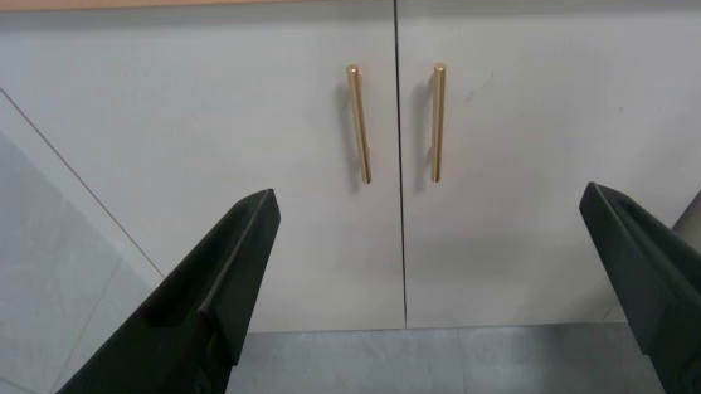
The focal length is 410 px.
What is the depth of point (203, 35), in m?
0.350
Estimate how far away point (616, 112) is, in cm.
43.2
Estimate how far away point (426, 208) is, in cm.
53.6
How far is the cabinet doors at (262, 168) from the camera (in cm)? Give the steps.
Physical size ~ 36.9 cm
Edges: (78, 175), (395, 163)
Apparent size = sqrt((395 - 78)**2 + (175 - 163)**2) = 317 px
Distance from the camera = focal length * physical size / apparent size = 410 * 36.9 / 317 = 47.7 cm
